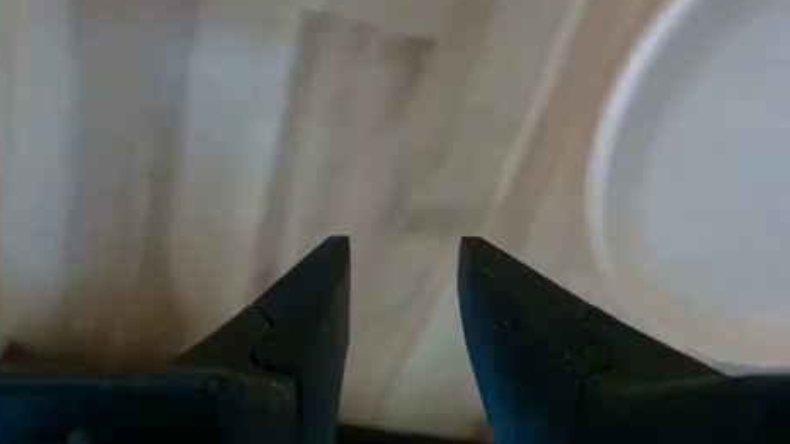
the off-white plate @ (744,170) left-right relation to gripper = right
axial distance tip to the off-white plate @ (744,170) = 103 mm
